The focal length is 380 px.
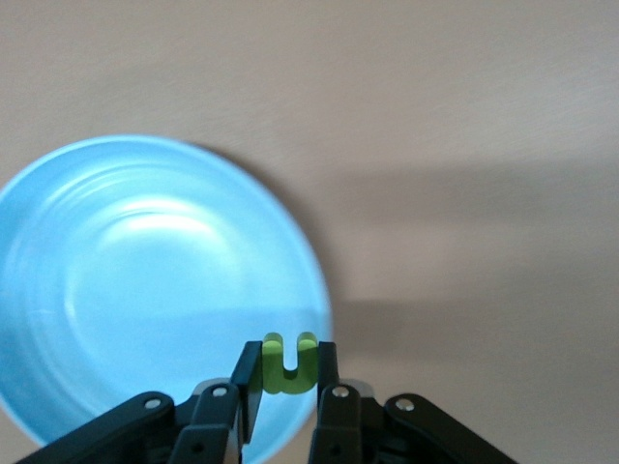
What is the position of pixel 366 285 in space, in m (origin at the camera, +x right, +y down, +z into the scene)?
(0.030, 0.028, 0.211)

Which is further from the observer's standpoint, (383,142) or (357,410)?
(383,142)

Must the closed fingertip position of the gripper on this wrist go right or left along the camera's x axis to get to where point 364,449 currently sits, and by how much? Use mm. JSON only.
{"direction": "right", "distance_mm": 25}

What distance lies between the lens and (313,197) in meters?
0.206

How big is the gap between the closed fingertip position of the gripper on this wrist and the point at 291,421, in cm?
5.3

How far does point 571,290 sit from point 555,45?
128 mm

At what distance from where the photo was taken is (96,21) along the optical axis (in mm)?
200

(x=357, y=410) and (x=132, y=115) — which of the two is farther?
(x=132, y=115)

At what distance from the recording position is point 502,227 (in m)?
0.201

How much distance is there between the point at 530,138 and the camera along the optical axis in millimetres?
193

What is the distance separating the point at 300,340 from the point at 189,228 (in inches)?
3.80

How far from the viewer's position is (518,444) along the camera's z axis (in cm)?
22.1

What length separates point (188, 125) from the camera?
205 mm

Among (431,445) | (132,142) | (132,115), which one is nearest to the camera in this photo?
(431,445)

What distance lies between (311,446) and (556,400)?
196mm

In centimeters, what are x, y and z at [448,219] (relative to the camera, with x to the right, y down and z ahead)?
(7.3, -0.9, 20.3)

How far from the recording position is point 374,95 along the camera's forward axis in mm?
195

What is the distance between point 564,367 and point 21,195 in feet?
1.023

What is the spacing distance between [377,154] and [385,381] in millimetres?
131

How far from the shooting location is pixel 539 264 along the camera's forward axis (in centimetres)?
20.3

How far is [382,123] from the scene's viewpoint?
0.646 feet

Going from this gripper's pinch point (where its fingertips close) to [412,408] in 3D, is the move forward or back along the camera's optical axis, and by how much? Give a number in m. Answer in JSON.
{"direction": "back", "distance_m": 0.058}

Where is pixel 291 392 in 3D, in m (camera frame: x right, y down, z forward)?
(-0.009, 0.064, 0.153)

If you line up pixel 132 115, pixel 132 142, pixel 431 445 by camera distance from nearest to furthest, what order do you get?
1. pixel 431 445
2. pixel 132 142
3. pixel 132 115

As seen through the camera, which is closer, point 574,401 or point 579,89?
point 579,89

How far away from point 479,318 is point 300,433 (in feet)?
0.420

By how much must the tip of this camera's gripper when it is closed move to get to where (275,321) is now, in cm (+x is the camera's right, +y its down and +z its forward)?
(-1.1, -1.4, 4.8)
